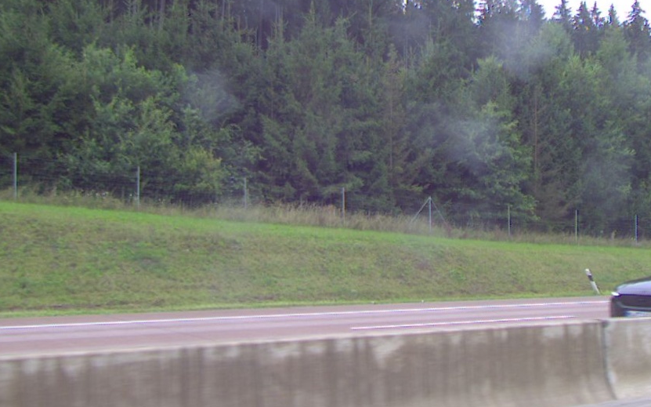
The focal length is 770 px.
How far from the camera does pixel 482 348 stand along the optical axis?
5.60 m

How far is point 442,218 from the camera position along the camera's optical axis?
4015 centimetres

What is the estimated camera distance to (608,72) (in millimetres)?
56703

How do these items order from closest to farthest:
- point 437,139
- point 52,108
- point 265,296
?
point 265,296 < point 52,108 < point 437,139

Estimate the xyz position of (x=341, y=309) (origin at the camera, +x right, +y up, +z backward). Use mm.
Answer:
(363, -2426, -18355)

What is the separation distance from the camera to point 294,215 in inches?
1446

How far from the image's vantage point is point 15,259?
79.3ft

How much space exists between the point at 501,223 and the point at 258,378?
41906 mm

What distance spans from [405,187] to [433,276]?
1432 centimetres

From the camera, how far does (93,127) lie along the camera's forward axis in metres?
34.7

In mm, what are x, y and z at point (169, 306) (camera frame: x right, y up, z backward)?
(-3967, -2512, -19514)

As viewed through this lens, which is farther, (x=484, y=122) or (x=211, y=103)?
(x=484, y=122)

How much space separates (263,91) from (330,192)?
21.5 ft

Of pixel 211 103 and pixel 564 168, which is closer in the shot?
pixel 211 103

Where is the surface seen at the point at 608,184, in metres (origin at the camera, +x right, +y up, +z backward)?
(18.46, 1.17, -50.64)

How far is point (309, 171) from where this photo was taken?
39.3 metres

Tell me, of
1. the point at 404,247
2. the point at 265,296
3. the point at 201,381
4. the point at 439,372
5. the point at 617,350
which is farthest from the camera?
the point at 404,247

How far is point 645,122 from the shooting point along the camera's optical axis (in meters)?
53.4

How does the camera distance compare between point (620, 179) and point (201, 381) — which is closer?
point (201, 381)

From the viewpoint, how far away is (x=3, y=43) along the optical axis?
34.7m

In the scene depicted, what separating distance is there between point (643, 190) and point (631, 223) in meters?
2.21

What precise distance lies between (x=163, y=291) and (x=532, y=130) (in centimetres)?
3117

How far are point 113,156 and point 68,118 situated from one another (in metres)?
2.83
